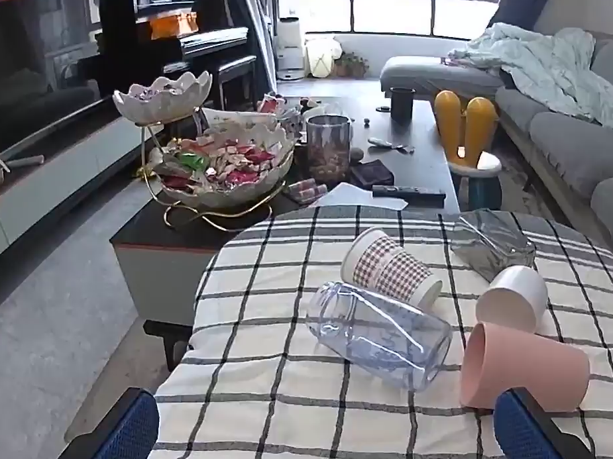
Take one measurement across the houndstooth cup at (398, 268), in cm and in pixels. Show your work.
Actual span ≈ 10.3 cm
Edges: (348, 250), (441, 284)
Span in pixels = √((441 − 348)² + (284 − 250)²) = 99 px
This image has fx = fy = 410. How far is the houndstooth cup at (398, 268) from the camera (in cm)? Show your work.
Distance = focal length × actual span / span in pixels = 410 × 10.3 / 99 = 42.7 cm
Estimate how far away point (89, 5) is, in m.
1.654
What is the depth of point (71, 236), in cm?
159.1
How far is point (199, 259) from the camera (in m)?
0.722
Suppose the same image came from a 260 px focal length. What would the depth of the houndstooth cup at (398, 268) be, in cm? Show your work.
Distance = focal length × actual span / span in pixels = 260 × 10.3 / 99 = 27.1 cm
